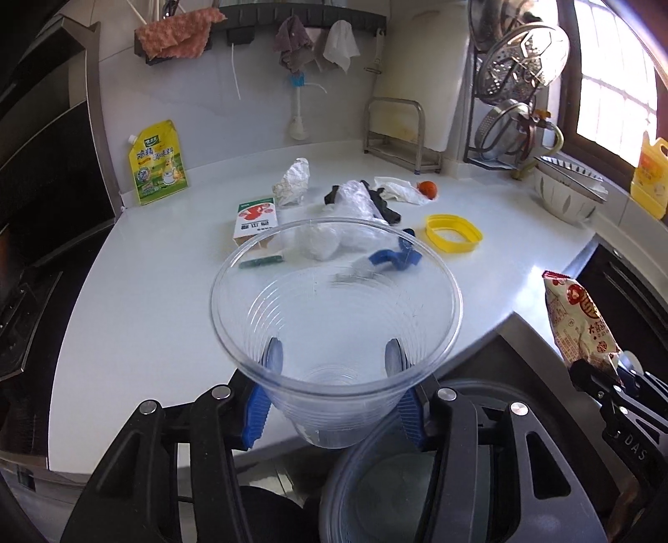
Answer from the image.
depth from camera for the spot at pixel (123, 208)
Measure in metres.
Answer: 0.445 metres.
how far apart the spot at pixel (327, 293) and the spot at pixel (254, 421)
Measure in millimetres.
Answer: 58 millimetres.
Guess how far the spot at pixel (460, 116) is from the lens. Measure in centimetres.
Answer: 43.4 centimetres.
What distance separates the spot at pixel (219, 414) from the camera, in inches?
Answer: 2.6 inches.
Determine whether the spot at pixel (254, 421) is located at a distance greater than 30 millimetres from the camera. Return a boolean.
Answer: True
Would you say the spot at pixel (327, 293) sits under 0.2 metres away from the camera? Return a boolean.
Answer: True
